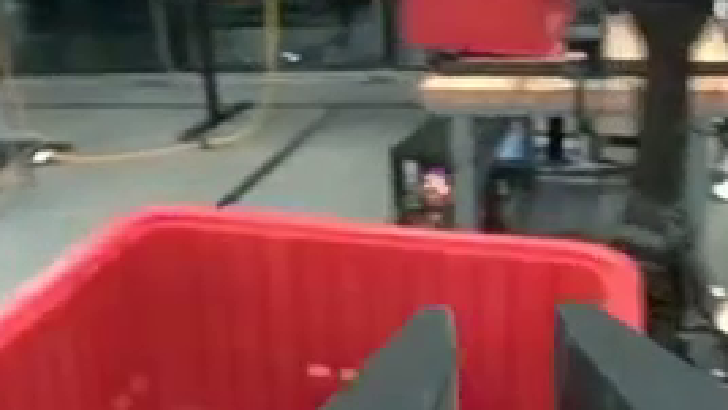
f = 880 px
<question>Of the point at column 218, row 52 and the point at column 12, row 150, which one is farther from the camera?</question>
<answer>Farther: the point at column 218, row 52</answer>
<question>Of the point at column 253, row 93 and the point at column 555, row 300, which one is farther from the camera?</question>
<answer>Farther: the point at column 253, row 93</answer>
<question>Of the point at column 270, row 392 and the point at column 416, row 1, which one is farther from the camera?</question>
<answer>Farther: the point at column 416, row 1</answer>
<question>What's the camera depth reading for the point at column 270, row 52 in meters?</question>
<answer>Maybe 5.52 m.</answer>
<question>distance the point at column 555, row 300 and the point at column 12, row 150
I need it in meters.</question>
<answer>Straight line: 4.55 m.</answer>
